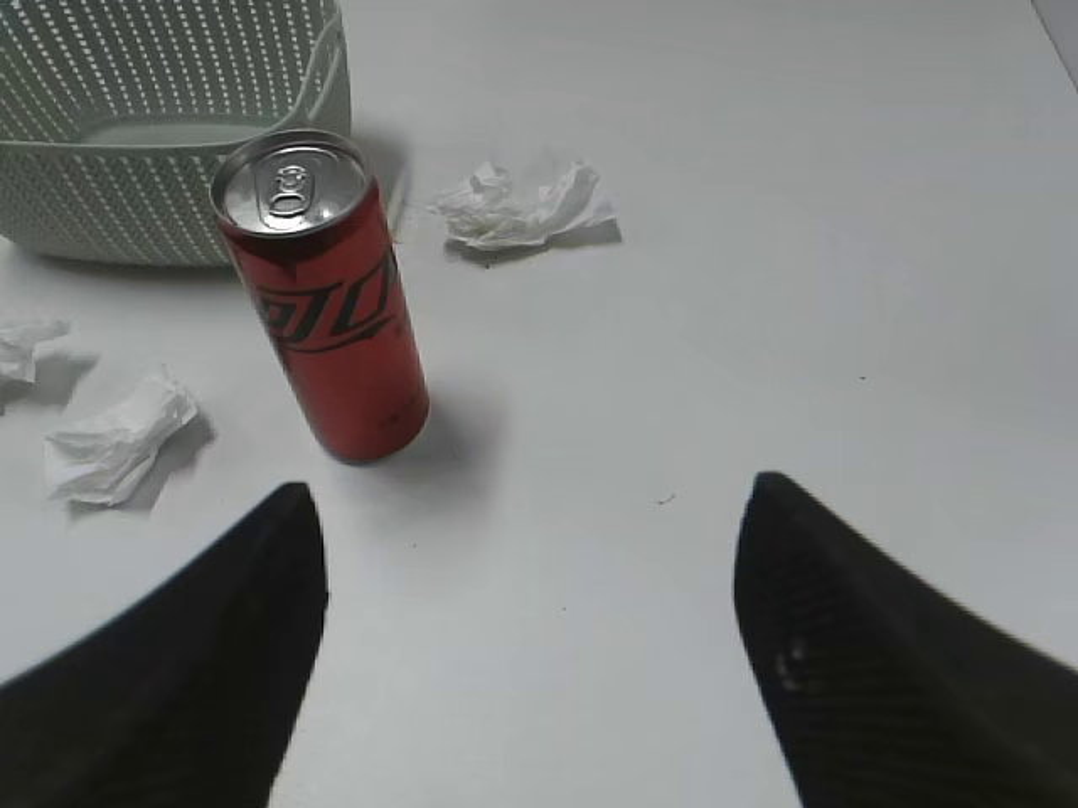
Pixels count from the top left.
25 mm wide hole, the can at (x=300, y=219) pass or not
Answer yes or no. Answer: no
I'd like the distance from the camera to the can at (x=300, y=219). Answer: About 27.8 cm.
